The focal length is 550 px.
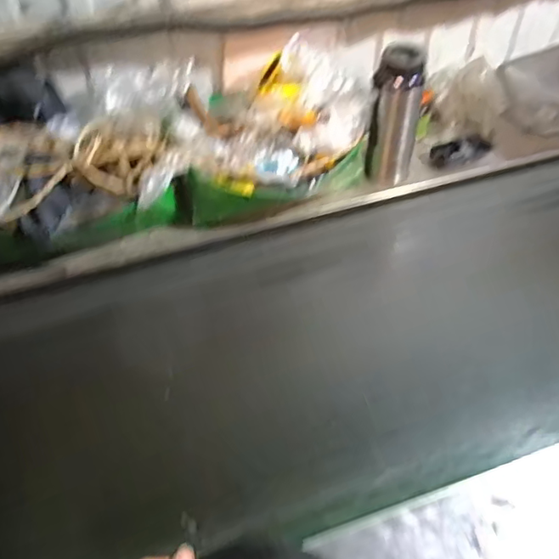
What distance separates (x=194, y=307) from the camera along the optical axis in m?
1.060

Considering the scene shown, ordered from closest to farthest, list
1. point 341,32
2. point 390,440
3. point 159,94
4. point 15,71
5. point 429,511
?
1. point 429,511
2. point 390,440
3. point 15,71
4. point 159,94
5. point 341,32

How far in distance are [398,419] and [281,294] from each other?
387 millimetres

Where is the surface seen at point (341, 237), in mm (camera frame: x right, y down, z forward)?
(119, -80, 1050)

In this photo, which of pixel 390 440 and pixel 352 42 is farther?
pixel 352 42

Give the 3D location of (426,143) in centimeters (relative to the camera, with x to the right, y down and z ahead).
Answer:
(29.5, -27.4, 111.0)

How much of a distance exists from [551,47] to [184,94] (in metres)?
0.796

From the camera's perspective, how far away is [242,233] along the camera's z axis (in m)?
0.984

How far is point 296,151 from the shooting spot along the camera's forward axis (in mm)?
945

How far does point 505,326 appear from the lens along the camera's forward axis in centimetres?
88.6

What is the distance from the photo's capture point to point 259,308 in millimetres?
1054

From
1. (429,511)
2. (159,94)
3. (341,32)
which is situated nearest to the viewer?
(429,511)

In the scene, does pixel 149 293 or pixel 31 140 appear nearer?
pixel 31 140

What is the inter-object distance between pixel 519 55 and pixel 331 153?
0.552 meters

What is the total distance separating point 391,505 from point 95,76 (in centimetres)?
76.3

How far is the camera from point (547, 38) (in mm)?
1153

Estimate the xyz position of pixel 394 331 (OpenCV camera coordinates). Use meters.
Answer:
(0.178, 0.081, 0.856)

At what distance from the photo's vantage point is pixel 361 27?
1.004 m

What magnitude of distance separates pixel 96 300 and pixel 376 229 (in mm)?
532

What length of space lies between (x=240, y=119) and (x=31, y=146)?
0.321 meters

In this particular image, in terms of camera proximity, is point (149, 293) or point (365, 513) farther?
point (149, 293)

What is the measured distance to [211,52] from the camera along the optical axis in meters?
0.948

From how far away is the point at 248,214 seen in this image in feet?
3.191
